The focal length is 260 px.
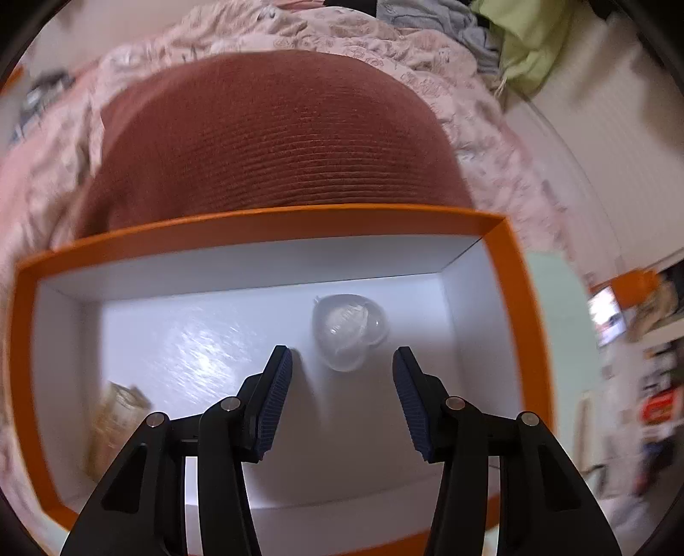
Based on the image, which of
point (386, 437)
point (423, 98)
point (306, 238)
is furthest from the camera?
point (423, 98)

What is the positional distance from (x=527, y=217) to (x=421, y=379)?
1.270 ft

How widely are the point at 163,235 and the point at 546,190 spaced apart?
0.73m

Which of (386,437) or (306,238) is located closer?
(306,238)

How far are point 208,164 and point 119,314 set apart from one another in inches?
4.01

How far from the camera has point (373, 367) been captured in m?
0.13

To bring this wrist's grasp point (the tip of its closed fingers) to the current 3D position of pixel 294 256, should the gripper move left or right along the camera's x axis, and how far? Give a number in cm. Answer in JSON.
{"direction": "left", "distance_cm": 1.9}

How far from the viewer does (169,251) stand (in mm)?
87

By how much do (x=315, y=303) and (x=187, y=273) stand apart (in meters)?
0.07

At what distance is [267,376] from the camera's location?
0.09 m

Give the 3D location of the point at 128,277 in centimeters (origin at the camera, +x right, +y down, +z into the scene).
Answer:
(-10.1, -0.5, 9.6)

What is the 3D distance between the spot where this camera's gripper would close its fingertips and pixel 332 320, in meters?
0.02

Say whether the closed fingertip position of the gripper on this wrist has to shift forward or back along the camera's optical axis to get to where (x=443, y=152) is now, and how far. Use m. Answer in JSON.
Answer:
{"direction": "forward", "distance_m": 0.024}

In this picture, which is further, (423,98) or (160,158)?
(423,98)

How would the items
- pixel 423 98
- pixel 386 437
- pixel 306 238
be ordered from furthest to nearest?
1. pixel 423 98
2. pixel 386 437
3. pixel 306 238

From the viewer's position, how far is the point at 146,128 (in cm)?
10.0

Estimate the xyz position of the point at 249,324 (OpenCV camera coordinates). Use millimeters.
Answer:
(-47, 19, 129)

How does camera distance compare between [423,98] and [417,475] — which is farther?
[423,98]

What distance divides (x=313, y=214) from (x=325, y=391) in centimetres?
8.6

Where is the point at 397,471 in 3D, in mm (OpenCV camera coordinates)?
(31, 100, 115)

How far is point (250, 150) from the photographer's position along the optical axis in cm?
11.5

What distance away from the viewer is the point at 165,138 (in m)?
0.10

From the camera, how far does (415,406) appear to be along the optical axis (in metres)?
0.08

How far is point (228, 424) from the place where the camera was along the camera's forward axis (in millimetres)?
66

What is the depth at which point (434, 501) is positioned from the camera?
0.11m

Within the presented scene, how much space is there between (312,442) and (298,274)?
0.08m

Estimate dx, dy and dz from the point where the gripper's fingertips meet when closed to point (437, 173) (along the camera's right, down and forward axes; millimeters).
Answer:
(61, -106, 18)
